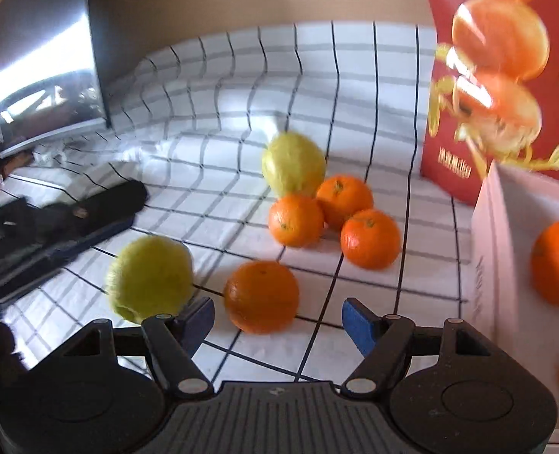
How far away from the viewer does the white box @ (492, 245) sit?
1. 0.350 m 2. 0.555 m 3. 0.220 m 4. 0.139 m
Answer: 4. 0.139 m
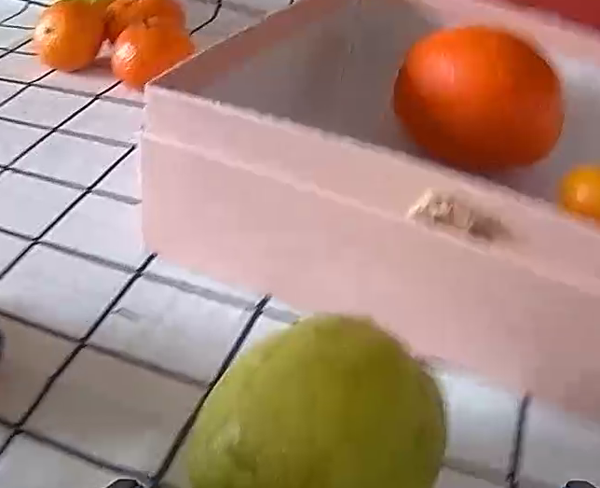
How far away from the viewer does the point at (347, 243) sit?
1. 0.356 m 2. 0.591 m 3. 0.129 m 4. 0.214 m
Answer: 4. 0.214 m
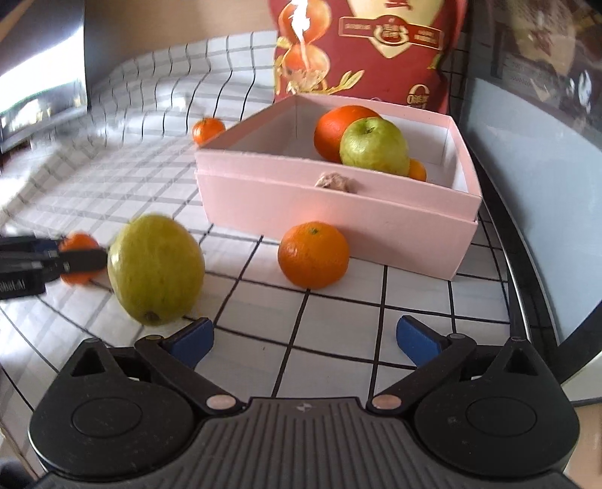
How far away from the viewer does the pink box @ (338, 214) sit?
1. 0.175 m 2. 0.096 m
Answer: 1. 0.175 m
